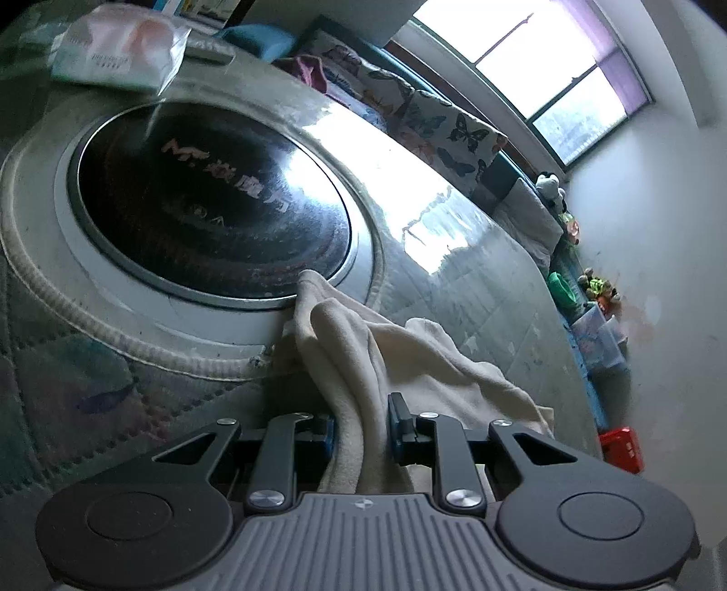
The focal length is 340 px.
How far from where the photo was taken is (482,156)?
5.688 ft

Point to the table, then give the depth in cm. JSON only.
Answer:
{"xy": [477, 282], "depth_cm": 40.2}

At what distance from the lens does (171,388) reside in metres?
0.129

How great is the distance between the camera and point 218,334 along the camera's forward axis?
16.0cm

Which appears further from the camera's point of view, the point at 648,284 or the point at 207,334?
the point at 648,284

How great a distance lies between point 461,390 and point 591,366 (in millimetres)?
2029

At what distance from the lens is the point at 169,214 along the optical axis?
0.175 m

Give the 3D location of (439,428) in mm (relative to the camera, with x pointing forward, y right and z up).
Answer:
(101, 23, -34)

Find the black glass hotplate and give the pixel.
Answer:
(205, 209)

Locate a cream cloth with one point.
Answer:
(386, 359)

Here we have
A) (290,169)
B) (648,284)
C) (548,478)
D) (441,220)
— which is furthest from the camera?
(648,284)

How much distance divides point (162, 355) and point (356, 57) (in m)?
1.803

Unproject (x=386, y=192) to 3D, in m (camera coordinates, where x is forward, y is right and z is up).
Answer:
(0.373, 0.023, 0.149)

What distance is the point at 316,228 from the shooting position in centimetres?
26.0

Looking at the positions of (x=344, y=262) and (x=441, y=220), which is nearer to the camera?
(x=344, y=262)

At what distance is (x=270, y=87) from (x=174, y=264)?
34.3 cm

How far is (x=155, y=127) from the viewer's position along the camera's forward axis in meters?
0.199

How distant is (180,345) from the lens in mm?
142

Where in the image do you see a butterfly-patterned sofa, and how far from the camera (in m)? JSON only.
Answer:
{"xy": [436, 123], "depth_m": 1.590}

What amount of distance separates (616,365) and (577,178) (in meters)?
1.972

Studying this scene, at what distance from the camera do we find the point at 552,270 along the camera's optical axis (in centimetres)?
227.7
